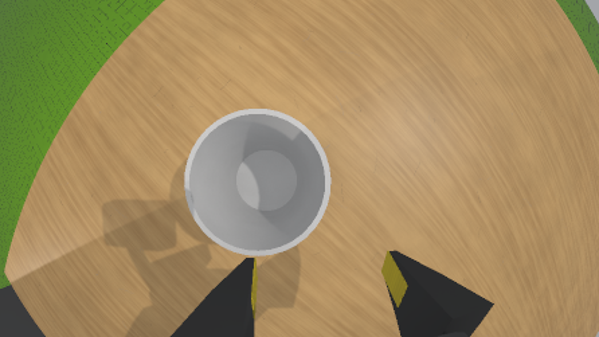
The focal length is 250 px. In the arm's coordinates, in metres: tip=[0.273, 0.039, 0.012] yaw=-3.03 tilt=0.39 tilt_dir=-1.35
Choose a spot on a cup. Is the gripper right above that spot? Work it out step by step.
Cup: pixel (257, 181)
Going straight down, the gripper lands at: (309, 231)
Offset right in the image ≈ -0.042 m
Offset up in the image ≈ 0.042 m
Image right, in the arm's axes = (cos(yaw), sin(yaw)) = (cos(-3.03), sin(-3.03)) = (-0.994, -0.111)
Image up, in the arm's axes = (-sin(yaw), cos(yaw)) = (0.111, -0.994)
Move = offset right × image right + offset up × image up = -0.042 × (-0.994, -0.111) + 0.042 × (0.111, -0.994) = (0.046, -0.037) m
Target = tip + move = (0.273, 0.039) + (0.046, -0.037) = (0.319, 0.002) m
Length of the move = √(0.046² + (-0.037)²) = 0.059 m
Lined up (within 0.02 m)? 0.059 ≥ 0.02, so no
